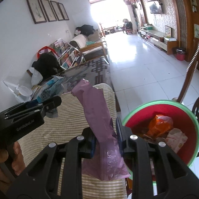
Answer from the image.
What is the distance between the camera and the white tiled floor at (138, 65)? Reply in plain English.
About 68.1 in.
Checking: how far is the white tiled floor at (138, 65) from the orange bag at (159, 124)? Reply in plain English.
Estimated: 69.3 in.
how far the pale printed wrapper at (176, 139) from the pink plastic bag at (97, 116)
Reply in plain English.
Straight line: 11.3 in.
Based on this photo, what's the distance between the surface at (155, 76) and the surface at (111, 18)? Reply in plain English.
That's roughly 175.2 in.
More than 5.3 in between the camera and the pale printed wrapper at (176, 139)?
yes
